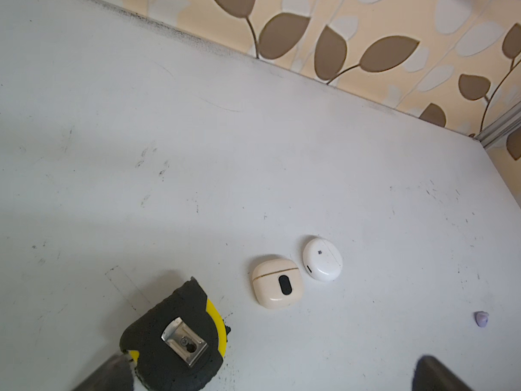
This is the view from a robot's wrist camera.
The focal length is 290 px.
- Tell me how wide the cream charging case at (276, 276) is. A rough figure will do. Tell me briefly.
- About 5 centimeters, judging by the image.
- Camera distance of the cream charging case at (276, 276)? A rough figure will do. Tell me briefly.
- Maybe 29 centimeters.
